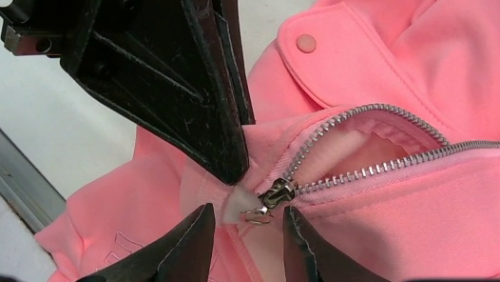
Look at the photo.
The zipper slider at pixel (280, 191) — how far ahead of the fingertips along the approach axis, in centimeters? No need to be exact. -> 1 centimeter
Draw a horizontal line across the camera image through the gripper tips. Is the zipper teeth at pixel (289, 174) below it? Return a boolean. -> False
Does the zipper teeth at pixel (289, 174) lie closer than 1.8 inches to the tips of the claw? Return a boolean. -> True
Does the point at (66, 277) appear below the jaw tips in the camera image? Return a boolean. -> True
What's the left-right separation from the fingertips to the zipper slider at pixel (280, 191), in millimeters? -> 13 millimeters right
